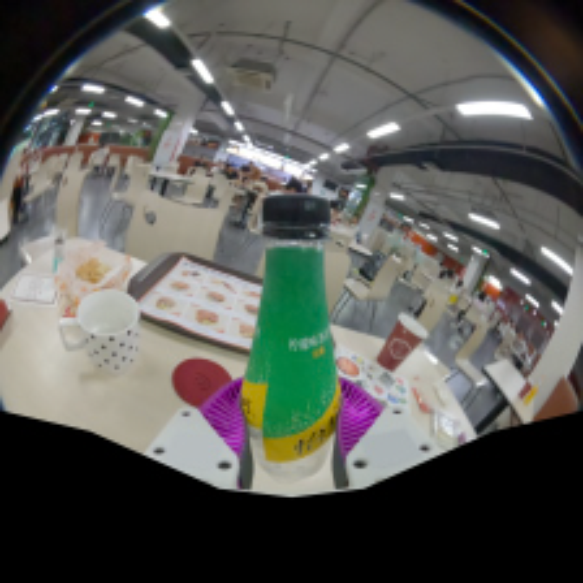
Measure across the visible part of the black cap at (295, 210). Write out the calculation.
True size: about 1.7 cm
Opposite edges: (295, 193), (295, 238)
Size in the image = 238 - 193 = 45 px
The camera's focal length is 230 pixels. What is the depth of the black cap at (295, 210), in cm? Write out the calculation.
Distance = focal length * true size / size in the image = 230 * 1.7 / 45 = 8.7 cm
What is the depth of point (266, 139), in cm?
617.0
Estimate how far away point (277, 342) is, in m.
0.09
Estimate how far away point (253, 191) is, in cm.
360.0
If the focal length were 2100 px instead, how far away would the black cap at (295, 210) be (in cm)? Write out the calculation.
Distance = focal length * true size / size in the image = 2100 * 1.7 / 45 = 79.3 cm
